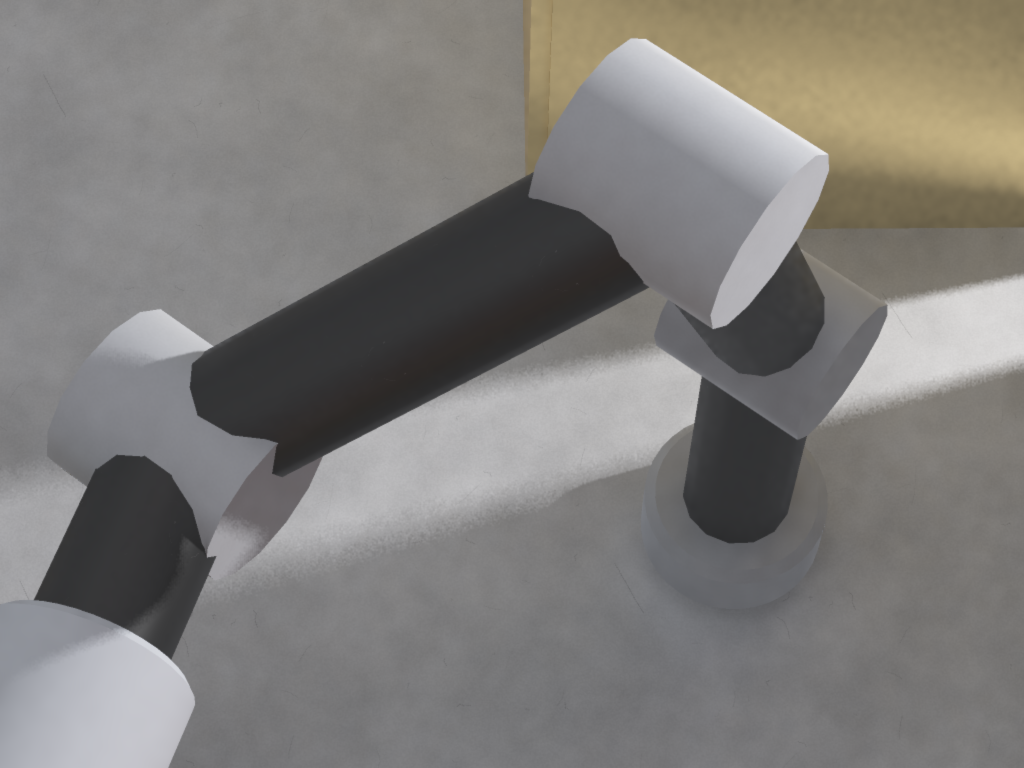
Prompt: Let me know whether point (148, 326) is farther from the camera than 160cm.
Response: No

Prompt: What's the depth of point (479, 361) in this frame?
Response: Approximately 74.4cm.

Prompt: From this vantage point, how far off is point (917, 126)?
Response: Estimated at 108.2cm.

Prompt: Point (210, 738) — depth?
Response: I'd estimate 105.7cm.

Prompt: I want to know how far point (528, 120) is from the camera.
Response: Estimated at 108.3cm.

Prompt: Please tell me the depth of point (920, 171) as seen from the camera.
Response: Somewhere near 111.4cm.

Prompt: Camera distance of point (823, 112)?
Response: Somewhere near 107.2cm.

Prompt: how far is it point (920, 171) to point (210, 738)
Response: Roughly 36.4cm in a straight line.

